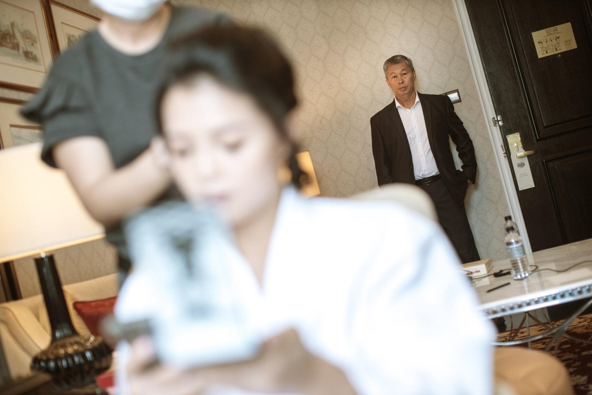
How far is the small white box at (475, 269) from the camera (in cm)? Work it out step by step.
Edge pixels: (462, 269), (492, 262)
Real size ~ 11.8 cm
Size in pixels = sqrt((492 - 462)**2 + (269 - 262)**2) = 31 px
Focal length ~ 550 px
Distance from the camera = focal length * real size / size in pixels = 550 * 11.8 / 31 = 209.4 cm
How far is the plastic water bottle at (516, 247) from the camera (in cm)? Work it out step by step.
Edge pixels: (509, 215), (522, 279)
Real size ~ 22.5 cm
Size in pixels = sqrt((522 - 509)**2 + (279 - 215)**2) = 65 px
Distance from the camera = focal length * real size / size in pixels = 550 * 22.5 / 65 = 190.4 cm
